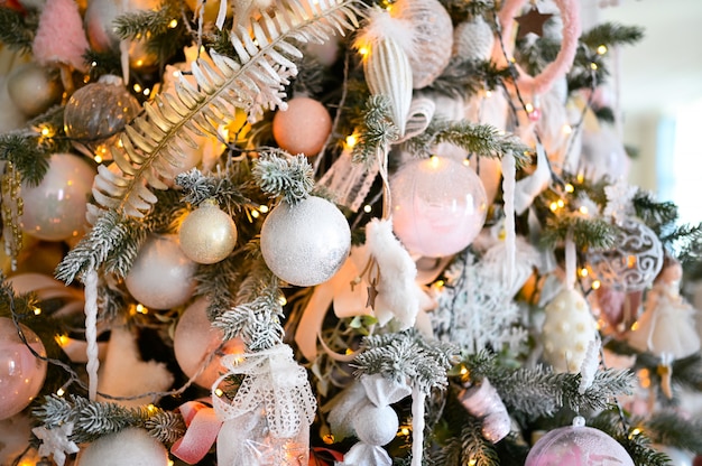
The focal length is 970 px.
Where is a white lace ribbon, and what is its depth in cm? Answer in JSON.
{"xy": [268, 390], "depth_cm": 77.3}
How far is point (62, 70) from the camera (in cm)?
99.0
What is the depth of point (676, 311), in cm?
113.1
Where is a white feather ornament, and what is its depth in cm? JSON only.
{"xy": [387, 63], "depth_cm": 86.1}
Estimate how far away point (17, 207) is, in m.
0.93
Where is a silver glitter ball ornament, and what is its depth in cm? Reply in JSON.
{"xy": [305, 241], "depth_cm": 76.9}
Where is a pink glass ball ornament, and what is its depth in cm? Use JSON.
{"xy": [437, 206], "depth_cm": 87.4}
